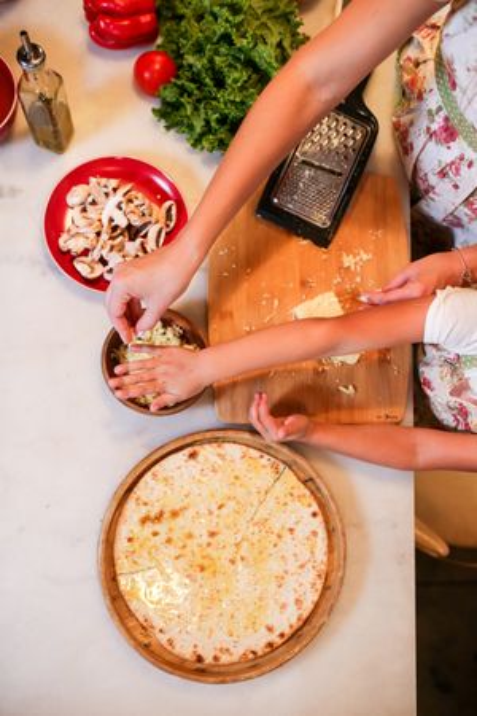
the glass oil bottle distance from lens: 151 centimetres
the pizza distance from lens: 148 centimetres
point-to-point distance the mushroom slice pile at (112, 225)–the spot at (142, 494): 36 centimetres
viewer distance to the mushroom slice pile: 155 centimetres
